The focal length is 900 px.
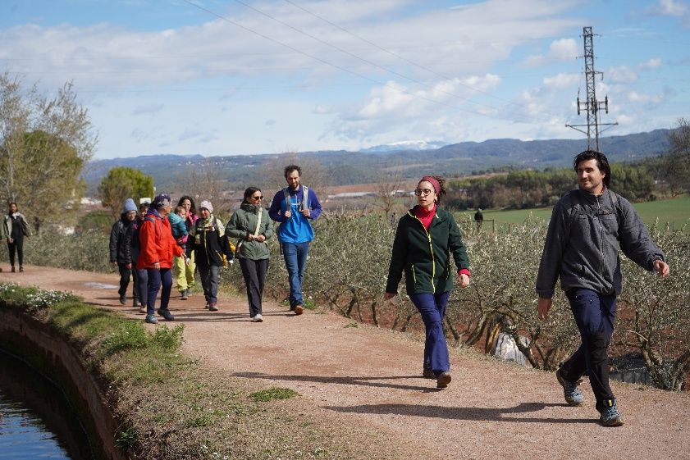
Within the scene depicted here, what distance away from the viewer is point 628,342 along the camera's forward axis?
16.9m

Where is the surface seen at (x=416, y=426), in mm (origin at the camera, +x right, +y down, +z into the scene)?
(570, 1571, 7191)

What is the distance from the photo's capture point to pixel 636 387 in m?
8.56

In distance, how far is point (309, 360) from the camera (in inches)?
406

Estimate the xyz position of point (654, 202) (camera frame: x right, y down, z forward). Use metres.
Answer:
(22.23, -1.95, 64.75)

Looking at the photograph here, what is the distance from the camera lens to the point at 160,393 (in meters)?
9.01

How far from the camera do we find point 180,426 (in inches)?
307

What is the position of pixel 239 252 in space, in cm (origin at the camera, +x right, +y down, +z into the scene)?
(-152, 33, 1295)

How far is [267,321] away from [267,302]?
2572 millimetres

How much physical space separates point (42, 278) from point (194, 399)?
1662 cm

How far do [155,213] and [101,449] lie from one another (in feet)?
12.0

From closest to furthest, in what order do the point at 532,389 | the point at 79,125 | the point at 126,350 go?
the point at 532,389 < the point at 126,350 < the point at 79,125

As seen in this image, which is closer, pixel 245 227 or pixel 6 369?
pixel 245 227

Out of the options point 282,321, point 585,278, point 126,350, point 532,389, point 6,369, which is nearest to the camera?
point 585,278

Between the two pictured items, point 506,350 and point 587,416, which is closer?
point 587,416

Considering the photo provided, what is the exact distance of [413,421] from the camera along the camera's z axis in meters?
7.38

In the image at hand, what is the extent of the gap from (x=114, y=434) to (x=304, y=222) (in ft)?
15.8

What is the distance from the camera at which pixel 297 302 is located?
45.7ft

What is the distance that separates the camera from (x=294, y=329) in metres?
12.6

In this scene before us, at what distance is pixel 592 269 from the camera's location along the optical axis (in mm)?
6844

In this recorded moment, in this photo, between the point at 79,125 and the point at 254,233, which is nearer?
the point at 254,233

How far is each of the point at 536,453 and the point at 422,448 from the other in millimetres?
806

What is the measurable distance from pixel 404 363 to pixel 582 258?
140 inches
